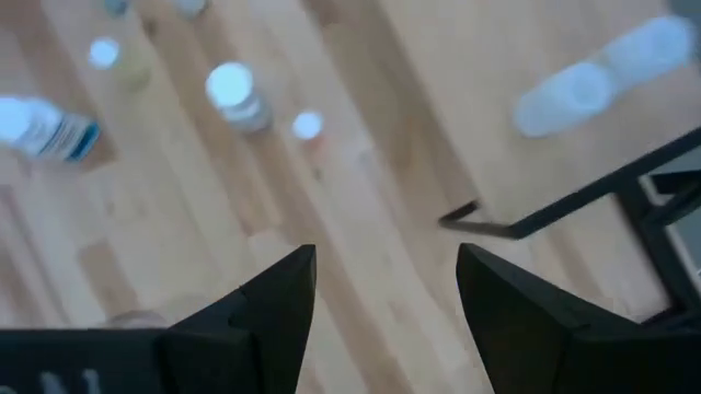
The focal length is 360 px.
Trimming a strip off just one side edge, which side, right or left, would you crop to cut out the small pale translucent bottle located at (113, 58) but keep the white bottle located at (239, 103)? Left.
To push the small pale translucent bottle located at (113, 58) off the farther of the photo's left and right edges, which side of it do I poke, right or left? Left.
